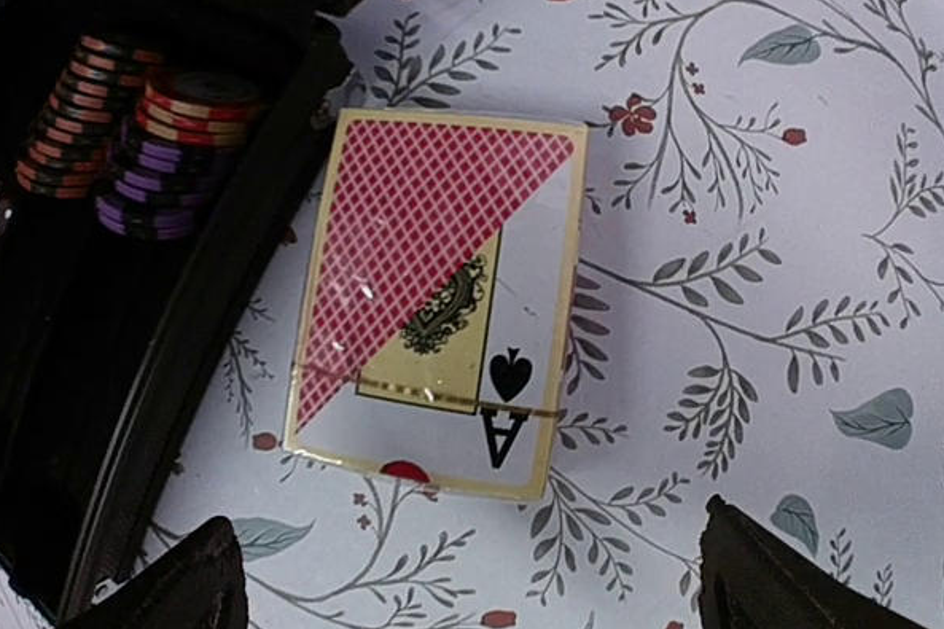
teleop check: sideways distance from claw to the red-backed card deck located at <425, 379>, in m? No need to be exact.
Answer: 0.01 m to the left.
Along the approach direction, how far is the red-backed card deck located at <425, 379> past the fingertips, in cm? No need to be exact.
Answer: ~4 cm.
